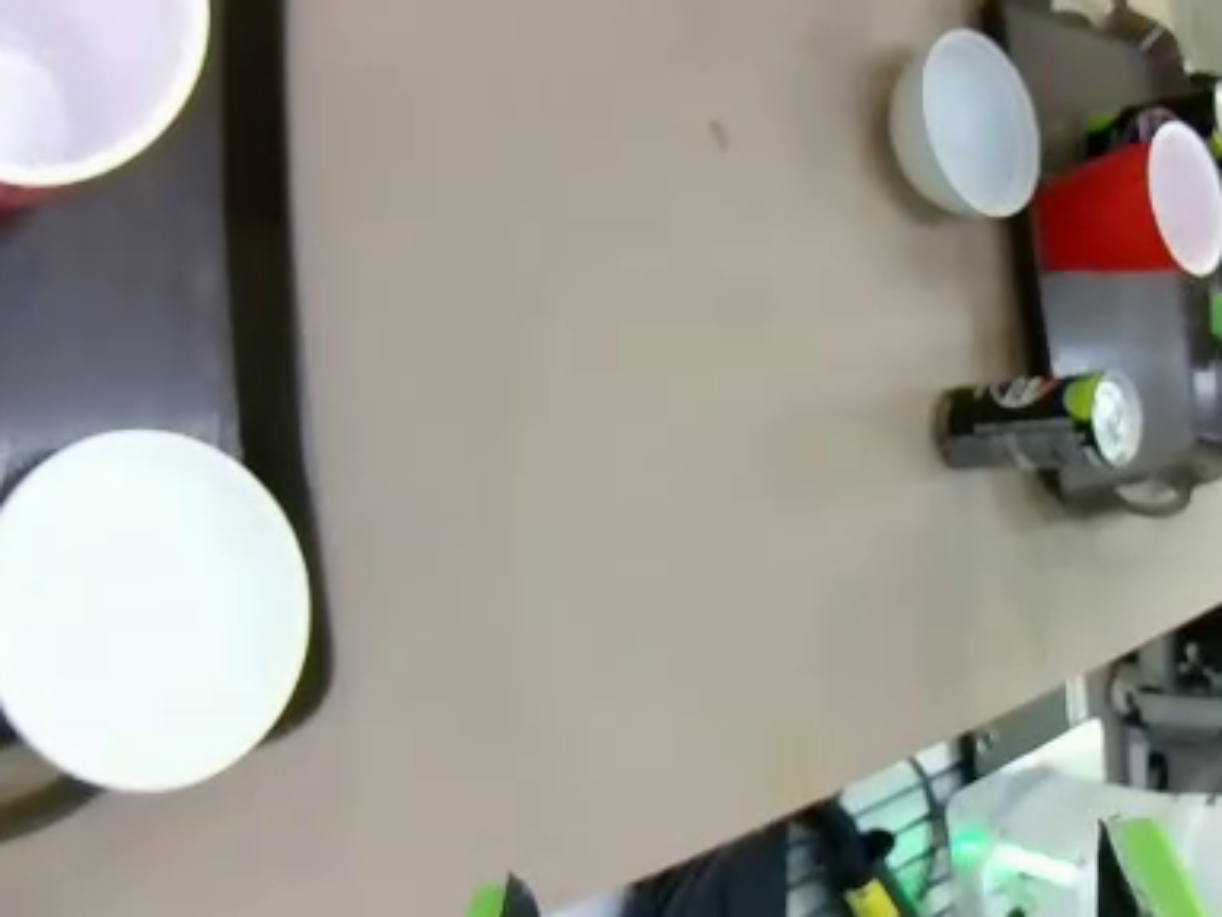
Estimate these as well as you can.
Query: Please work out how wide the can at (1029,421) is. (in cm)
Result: About 6.1 cm.
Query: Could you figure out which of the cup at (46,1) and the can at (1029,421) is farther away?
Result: The can.
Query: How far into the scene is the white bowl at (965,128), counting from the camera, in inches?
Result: About 29.7 in.
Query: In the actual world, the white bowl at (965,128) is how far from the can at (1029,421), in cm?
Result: About 20.4 cm.
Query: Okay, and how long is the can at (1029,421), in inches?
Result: About 5.6 in.
